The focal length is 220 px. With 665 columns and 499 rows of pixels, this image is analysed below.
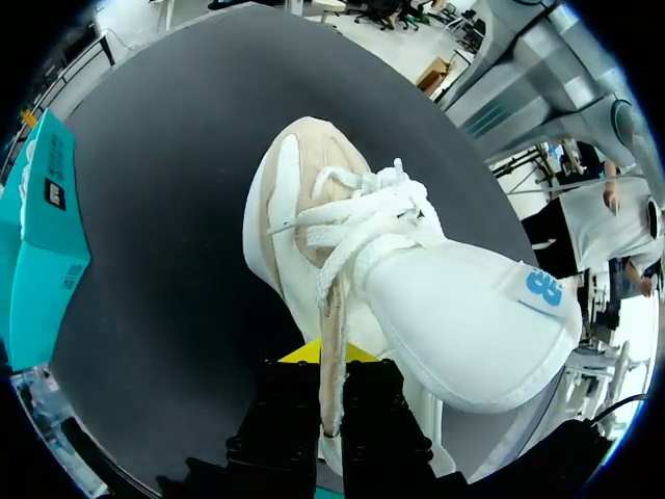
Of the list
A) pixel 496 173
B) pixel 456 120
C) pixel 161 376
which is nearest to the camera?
pixel 161 376

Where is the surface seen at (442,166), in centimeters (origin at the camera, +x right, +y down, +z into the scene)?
(18.8, -14.8, 31.5)

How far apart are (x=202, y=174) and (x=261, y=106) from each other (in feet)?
0.440

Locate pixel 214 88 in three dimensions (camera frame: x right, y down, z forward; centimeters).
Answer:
(-19.0, -27.2, 24.4)

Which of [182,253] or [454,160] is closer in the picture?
[182,253]

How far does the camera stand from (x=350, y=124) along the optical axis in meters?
0.284

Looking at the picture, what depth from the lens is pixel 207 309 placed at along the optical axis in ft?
0.677

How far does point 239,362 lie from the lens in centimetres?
20.5

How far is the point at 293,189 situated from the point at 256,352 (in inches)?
7.15

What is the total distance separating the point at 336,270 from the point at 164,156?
0.299 metres

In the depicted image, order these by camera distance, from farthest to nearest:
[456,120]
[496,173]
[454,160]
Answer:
[496,173] > [456,120] > [454,160]

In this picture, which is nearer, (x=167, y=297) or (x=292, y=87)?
(x=167, y=297)

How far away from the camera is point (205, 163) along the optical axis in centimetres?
22.8

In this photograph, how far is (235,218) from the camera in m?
0.229

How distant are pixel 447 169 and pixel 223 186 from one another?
0.343m

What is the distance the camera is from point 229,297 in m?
0.215

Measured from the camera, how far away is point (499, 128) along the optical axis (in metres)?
0.443

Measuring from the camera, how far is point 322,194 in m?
0.111

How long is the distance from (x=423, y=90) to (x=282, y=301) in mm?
1470

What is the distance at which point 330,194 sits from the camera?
11.1 centimetres

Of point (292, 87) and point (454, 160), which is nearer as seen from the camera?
point (292, 87)

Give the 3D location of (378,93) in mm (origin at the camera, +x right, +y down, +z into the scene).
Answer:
(87, -293, 312)

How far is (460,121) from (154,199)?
826 millimetres
